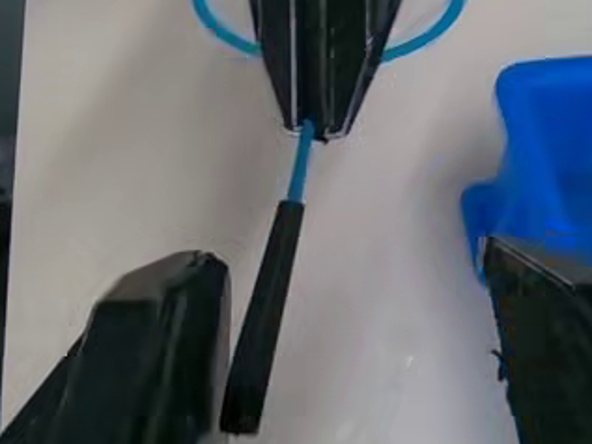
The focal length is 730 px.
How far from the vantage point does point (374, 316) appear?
267 millimetres

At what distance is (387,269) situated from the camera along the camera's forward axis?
0.275 metres

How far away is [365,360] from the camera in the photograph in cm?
25.9

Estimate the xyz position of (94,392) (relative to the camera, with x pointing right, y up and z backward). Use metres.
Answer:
(-0.017, -0.015, -0.063)

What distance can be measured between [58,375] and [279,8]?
0.235 ft

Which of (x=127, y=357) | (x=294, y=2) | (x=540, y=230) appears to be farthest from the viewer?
(x=540, y=230)

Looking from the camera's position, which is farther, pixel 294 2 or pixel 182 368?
pixel 294 2

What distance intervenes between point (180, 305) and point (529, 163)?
6.33 inches

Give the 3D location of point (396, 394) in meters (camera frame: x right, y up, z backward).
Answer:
(0.035, -0.059, -0.253)

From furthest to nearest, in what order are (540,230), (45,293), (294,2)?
1. (45,293)
2. (540,230)
3. (294,2)

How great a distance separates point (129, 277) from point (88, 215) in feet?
0.714

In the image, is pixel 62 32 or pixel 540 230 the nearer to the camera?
pixel 540 230

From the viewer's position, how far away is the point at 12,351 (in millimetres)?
264

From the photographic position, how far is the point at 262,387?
0.100 metres

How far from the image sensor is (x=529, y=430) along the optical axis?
83 millimetres

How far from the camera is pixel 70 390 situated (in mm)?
65

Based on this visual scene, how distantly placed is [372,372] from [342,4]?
0.544 feet

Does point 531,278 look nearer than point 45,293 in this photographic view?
Yes

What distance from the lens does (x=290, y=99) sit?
12.5 cm

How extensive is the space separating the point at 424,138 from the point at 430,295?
0.069 meters

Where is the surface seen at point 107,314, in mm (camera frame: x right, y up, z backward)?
(-19, -9, -73)

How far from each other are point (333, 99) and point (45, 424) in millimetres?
76

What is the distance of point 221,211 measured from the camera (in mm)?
287
